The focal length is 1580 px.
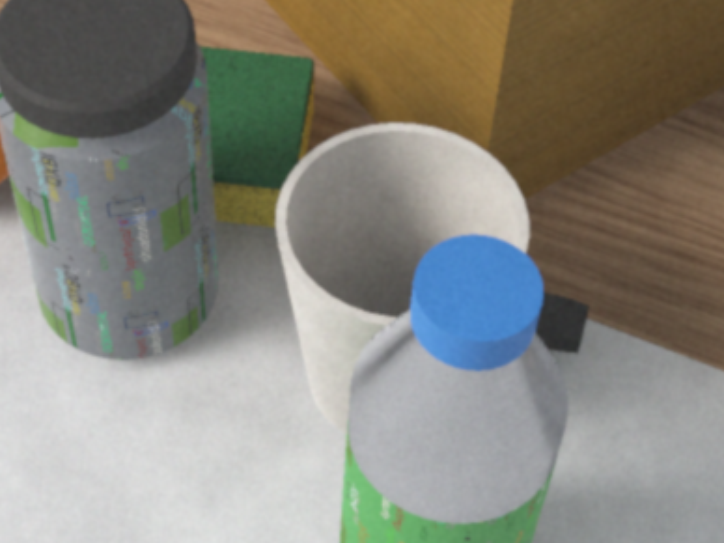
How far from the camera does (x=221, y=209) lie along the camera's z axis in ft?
1.87

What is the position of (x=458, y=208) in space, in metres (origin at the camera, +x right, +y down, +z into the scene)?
(0.031, -0.020, 0.506)

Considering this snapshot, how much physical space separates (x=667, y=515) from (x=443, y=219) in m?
0.12

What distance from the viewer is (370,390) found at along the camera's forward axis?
1.306 ft

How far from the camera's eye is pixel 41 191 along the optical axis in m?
0.47

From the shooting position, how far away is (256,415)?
1.754 ft

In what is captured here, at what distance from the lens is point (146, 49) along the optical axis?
1.466ft

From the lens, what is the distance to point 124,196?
0.46 meters

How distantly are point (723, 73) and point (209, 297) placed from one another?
22.3 centimetres

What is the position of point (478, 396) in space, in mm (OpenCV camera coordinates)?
(28, 30, 378)

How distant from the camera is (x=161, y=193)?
47.1 cm

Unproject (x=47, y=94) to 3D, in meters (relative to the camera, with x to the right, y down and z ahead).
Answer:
(-0.088, -0.050, 0.436)

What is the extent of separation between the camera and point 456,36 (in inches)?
20.69

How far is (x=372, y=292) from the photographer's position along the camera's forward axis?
1.791ft
